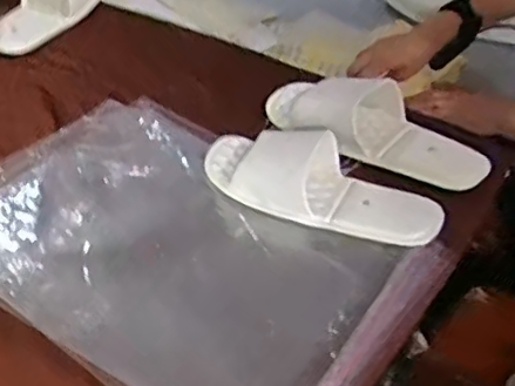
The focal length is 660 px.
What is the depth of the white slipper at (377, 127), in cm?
68.4
